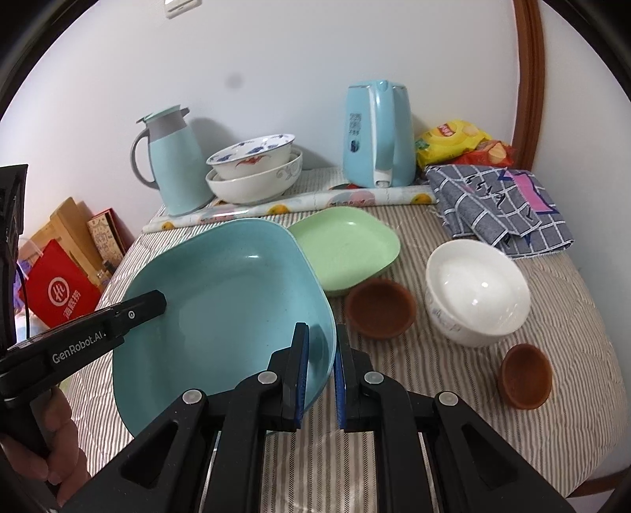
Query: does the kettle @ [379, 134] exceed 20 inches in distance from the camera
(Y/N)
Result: N
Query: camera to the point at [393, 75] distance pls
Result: approximately 15.1 inches
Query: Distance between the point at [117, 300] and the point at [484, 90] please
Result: approximately 35.9 inches
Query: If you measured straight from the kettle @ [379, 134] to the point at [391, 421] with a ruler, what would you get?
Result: approximately 13.8 inches
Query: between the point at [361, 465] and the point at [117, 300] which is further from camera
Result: the point at [117, 300]
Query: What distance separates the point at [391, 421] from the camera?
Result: approximately 2.2 inches
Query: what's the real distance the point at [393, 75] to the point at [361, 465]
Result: approximately 25.2 inches
